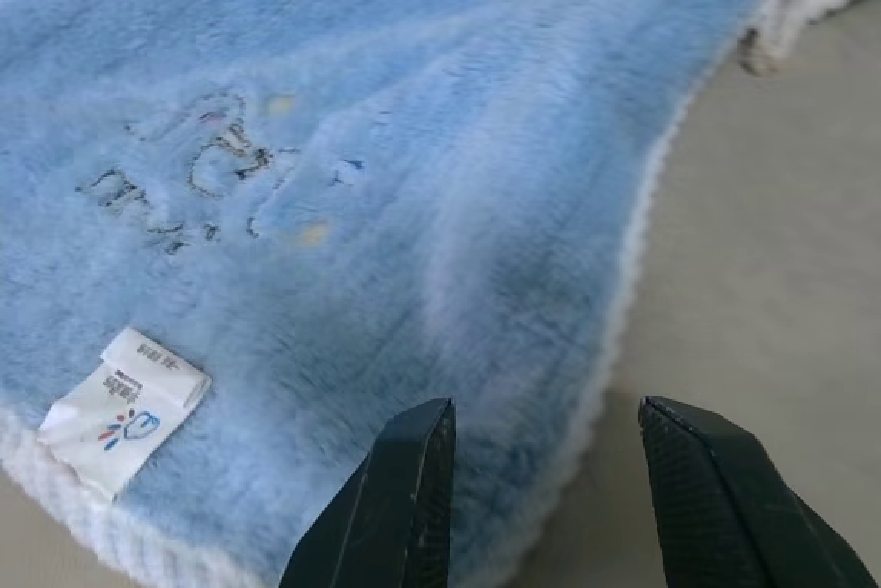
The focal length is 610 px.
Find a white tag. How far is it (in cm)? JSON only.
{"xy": [123, 409], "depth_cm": 11.2}
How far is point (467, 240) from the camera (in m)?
0.125
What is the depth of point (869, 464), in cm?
11.1
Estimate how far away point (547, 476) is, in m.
0.103
